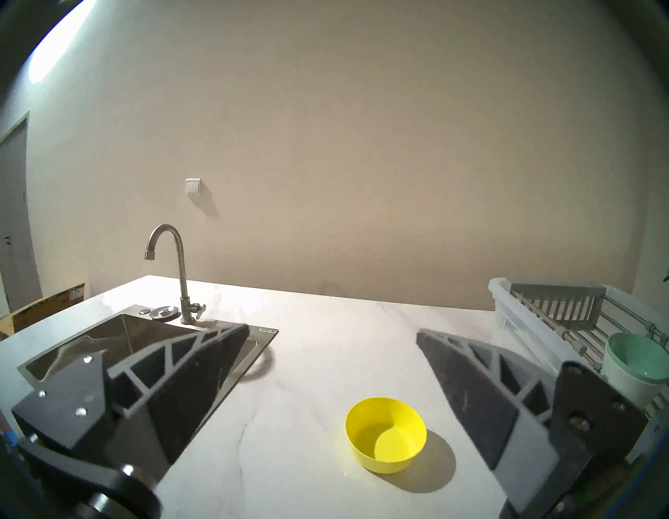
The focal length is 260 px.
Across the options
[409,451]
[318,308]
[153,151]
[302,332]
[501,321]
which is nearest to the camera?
[409,451]

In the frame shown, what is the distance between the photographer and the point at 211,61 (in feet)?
3.31

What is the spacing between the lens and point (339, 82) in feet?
3.17

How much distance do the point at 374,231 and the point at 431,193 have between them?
0.916 ft

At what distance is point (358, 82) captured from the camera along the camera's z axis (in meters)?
0.96

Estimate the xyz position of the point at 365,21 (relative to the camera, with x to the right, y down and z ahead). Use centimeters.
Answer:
(13.5, -95.8, 88.2)

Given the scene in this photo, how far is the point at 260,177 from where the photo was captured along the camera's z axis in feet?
3.66

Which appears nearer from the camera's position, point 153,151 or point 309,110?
point 309,110

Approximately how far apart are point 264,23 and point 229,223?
90.9 centimetres

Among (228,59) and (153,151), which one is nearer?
(228,59)

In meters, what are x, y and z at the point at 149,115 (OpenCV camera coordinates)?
(-0.924, -0.721, 1.111)

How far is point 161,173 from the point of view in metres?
1.18

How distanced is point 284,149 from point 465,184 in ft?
2.53

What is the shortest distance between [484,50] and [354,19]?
1.759 ft

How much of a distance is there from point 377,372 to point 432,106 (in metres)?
0.98

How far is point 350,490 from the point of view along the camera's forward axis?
0.953 feet

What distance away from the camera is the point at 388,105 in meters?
0.96

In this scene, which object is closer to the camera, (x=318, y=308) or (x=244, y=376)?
(x=244, y=376)

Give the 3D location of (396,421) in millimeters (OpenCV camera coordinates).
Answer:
(105, 269, 394)

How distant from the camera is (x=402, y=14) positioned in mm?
851

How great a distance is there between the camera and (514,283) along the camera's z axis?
16.22 inches

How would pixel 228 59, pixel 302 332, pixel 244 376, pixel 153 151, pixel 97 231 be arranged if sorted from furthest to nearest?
pixel 97 231 → pixel 153 151 → pixel 228 59 → pixel 302 332 → pixel 244 376

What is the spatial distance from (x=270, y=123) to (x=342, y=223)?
1.736ft
